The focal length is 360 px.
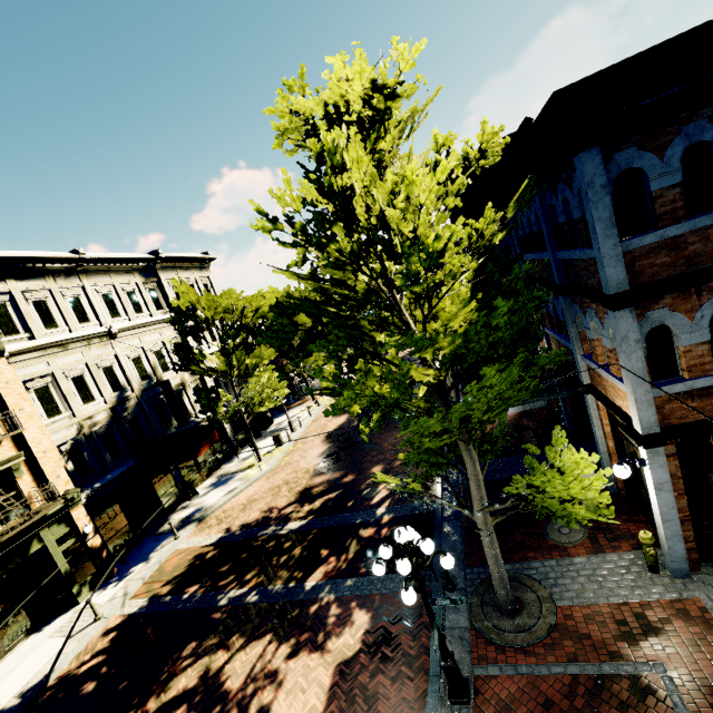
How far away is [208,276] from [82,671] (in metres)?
23.2

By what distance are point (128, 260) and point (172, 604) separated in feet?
58.6

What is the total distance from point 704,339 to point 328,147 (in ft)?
24.0

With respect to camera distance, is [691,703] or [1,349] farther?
[1,349]

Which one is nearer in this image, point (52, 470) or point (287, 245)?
point (287, 245)

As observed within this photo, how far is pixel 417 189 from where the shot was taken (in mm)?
4980

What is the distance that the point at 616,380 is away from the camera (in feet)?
24.8

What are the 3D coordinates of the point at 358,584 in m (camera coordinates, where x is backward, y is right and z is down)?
(-10.40, 0.05, 6.65)

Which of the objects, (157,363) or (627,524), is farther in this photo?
(157,363)

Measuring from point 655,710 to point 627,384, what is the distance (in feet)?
17.3

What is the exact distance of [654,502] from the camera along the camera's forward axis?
23.9 ft

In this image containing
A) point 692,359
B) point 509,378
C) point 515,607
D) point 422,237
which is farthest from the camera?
point 515,607

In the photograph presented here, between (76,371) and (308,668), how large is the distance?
16182 millimetres

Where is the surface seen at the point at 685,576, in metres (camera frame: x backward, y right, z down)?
(-7.38, 6.82, 4.56)

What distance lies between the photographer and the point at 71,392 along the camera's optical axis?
1630 centimetres

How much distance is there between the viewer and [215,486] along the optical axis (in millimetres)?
20844

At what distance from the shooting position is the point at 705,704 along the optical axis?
220 inches

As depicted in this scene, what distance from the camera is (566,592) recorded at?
797cm

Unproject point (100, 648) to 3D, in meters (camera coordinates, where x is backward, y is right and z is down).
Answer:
(-11.48, -8.23, 9.41)

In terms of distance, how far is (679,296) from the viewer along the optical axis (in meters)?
6.31

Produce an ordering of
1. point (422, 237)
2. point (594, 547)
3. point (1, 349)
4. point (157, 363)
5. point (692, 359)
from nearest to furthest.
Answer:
point (422, 237) → point (692, 359) → point (594, 547) → point (1, 349) → point (157, 363)

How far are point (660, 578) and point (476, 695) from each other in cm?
459

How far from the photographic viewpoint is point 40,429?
46.8 ft
